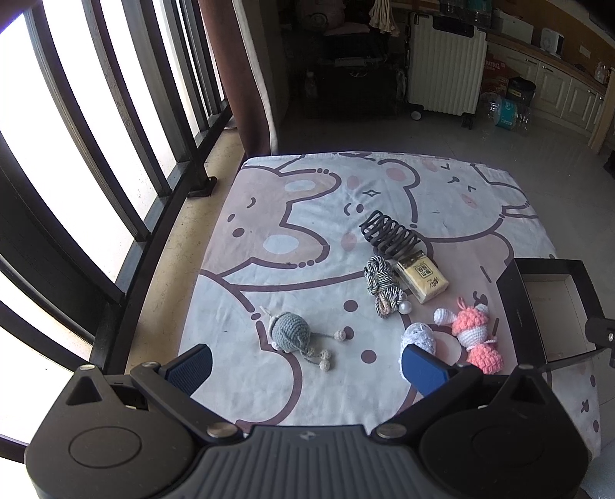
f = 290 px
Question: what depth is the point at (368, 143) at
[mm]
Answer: 1002 mm.

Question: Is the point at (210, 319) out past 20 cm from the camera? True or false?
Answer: True.

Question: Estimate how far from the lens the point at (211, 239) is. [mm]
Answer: 570 mm.

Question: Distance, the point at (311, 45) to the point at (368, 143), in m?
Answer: 0.596 m.

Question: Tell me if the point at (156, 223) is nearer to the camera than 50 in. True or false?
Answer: True.

